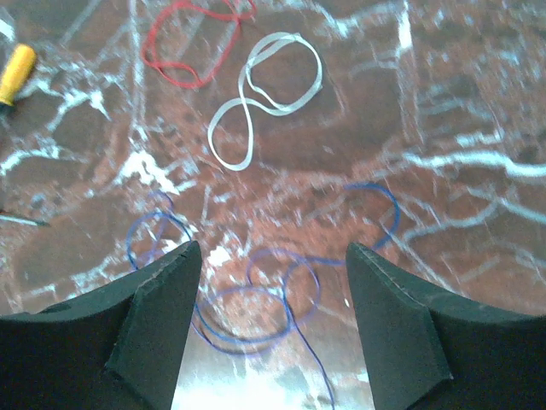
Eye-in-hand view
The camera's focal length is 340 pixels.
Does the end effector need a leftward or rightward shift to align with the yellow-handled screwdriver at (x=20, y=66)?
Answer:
left
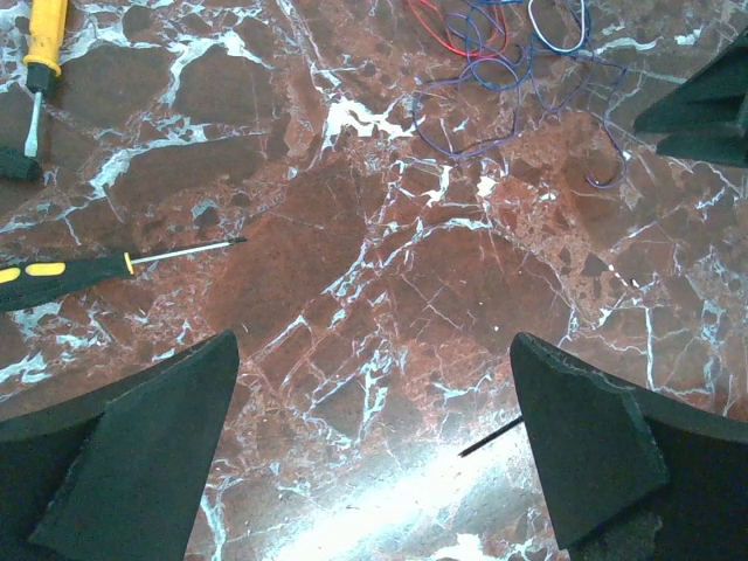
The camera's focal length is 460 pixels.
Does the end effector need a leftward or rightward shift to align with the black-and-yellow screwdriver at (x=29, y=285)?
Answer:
left
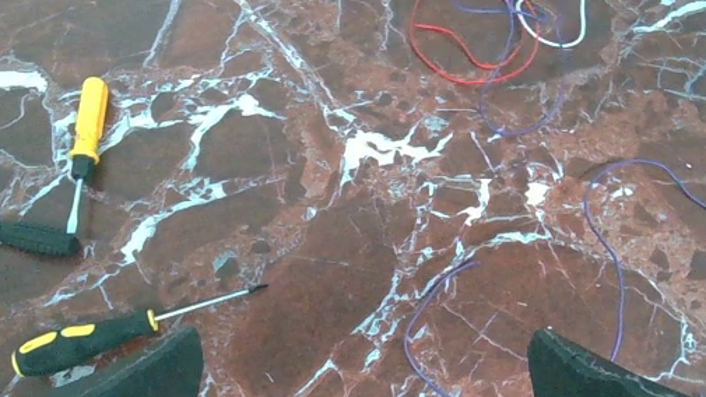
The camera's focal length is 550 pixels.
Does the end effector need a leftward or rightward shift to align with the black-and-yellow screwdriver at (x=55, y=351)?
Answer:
left
